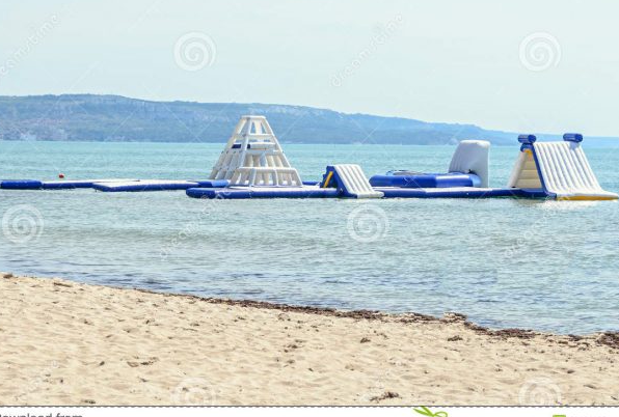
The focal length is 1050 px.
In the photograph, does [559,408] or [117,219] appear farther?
[117,219]

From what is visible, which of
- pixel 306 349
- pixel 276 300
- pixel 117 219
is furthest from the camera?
pixel 117 219

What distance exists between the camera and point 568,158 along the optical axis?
52.4 m

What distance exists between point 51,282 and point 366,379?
26.0 feet

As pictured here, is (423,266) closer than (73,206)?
Yes

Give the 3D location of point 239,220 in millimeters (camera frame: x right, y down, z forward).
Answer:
(-2565, 437, 38254)

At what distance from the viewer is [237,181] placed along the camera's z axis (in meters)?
50.7

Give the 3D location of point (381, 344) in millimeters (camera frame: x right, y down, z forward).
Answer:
(927, 1753, 13426)

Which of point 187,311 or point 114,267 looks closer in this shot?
point 187,311

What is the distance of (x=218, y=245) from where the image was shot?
2938 centimetres

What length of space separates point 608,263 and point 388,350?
15.2m

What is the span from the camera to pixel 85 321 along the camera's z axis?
13.7 m

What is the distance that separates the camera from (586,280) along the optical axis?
2286 cm

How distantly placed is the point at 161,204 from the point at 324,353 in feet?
114

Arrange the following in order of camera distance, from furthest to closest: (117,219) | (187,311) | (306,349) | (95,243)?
(117,219)
(95,243)
(187,311)
(306,349)

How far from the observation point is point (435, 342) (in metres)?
13.9

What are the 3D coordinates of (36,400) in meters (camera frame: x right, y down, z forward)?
(-2.43, 1.72, 9.32)

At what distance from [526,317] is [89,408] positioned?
10.8 metres

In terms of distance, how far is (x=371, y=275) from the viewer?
22.9 m

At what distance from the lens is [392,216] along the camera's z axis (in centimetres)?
4244

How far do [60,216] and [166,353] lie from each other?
28362 millimetres

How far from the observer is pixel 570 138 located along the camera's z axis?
51758 millimetres

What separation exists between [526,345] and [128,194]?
40970 mm
